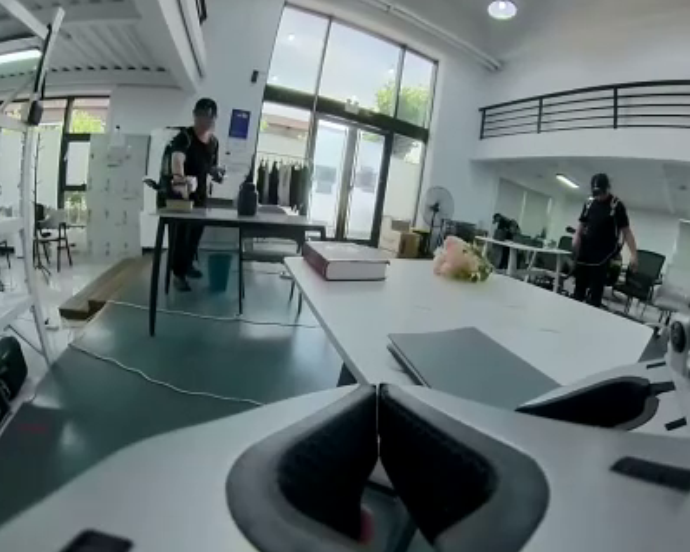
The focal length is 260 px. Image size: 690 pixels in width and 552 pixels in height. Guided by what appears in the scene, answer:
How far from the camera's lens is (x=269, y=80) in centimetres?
366.1

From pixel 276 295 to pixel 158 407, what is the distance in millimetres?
1506

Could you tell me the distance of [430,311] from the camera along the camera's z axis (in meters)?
0.46

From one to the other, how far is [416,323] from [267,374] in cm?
121.6

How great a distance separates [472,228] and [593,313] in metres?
5.25

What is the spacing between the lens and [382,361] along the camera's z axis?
30.0cm

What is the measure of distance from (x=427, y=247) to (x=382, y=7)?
4.83m

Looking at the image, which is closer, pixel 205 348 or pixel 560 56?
pixel 205 348

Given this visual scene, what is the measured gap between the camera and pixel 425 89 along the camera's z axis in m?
4.68

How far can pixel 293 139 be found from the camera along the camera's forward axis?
4185 millimetres

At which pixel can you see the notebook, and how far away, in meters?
(472, 363), 0.276 meters

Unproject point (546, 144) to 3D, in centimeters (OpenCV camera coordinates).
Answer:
(378.4, -244.6, 373.9)

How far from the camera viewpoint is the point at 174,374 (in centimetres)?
125.7

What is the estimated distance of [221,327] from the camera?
1.78m

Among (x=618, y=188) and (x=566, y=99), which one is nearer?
(x=566, y=99)

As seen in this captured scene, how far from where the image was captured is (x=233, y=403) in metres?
1.15

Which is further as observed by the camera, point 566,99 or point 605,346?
point 566,99

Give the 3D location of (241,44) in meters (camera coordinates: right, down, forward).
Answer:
(-1.731, -3.563, 3.141)
